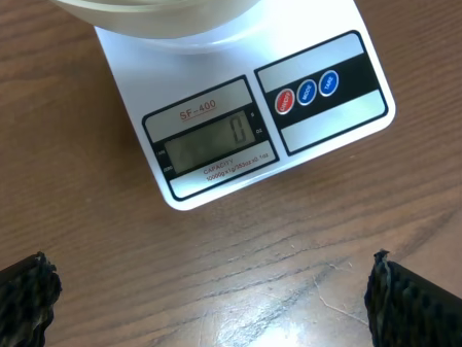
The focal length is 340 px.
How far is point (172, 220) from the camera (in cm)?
21.4
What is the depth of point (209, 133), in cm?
19.9
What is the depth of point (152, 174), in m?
0.22
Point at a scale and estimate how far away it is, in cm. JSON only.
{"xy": [254, 94], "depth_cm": 19.8}
